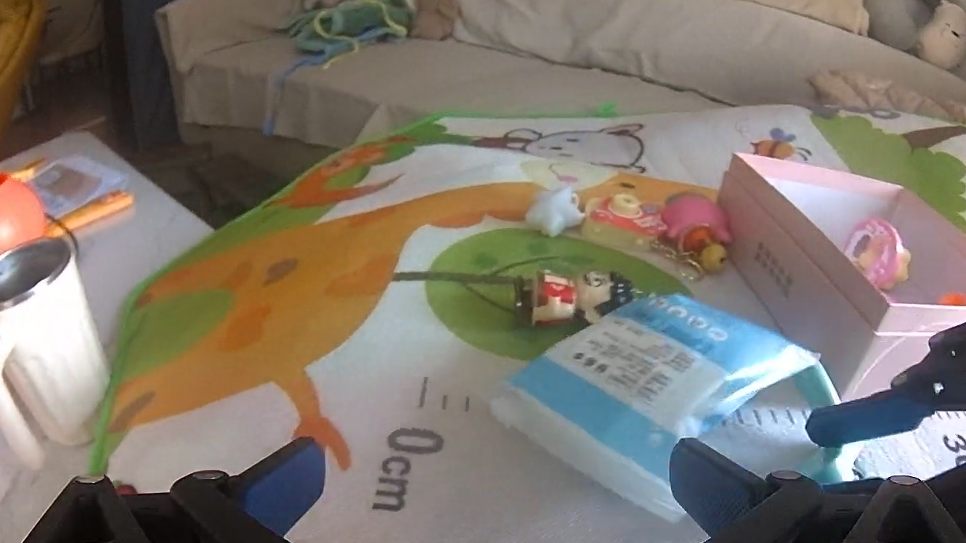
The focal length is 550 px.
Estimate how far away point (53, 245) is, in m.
0.292
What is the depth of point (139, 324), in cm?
41.0
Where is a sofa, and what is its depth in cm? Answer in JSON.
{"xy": [566, 27], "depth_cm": 136.4}
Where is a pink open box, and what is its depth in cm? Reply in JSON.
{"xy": [879, 260], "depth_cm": 33.5}
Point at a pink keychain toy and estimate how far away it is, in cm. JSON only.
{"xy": [697, 227], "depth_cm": 35.2}
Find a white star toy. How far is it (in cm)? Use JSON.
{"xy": [555, 209], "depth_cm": 36.9}
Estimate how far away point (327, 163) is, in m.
0.671
